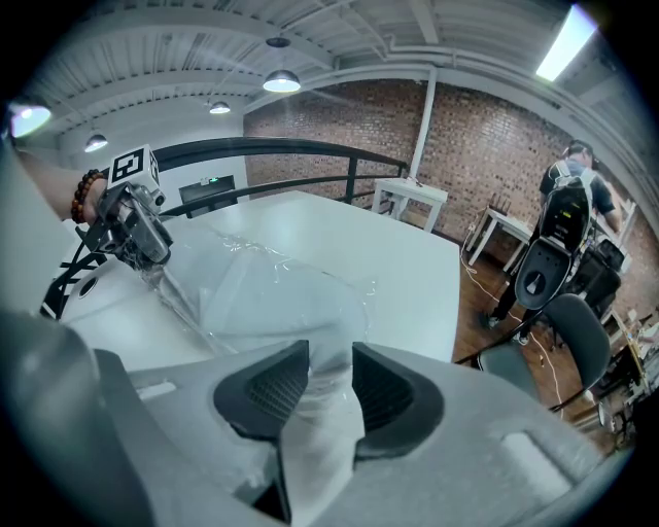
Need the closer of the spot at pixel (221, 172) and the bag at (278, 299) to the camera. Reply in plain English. The bag at (278, 299) is closer.
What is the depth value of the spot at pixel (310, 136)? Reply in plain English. Depth: 2.625 m.
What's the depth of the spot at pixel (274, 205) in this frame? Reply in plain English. It's about 0.431 m away.
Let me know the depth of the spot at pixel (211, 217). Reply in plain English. Depth: 0.348 m.
